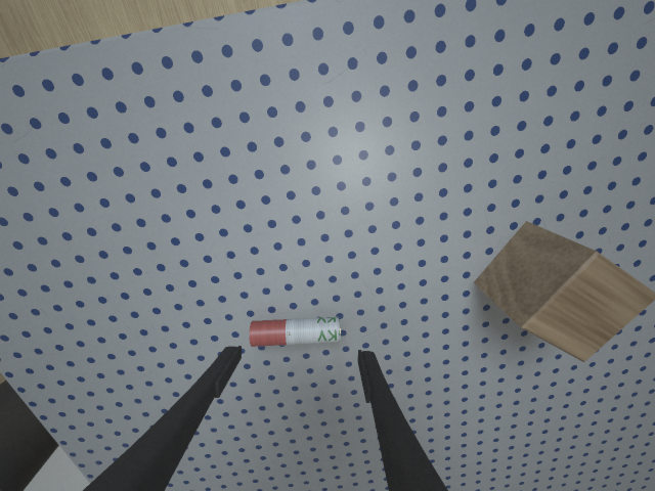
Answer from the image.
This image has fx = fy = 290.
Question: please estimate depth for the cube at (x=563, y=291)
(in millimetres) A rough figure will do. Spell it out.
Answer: one hundred fifty-eight millimetres

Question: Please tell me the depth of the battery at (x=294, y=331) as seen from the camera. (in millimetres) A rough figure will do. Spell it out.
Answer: two hundred six millimetres

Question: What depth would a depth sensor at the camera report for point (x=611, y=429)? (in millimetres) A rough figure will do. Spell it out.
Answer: two hundred ninety-four millimetres

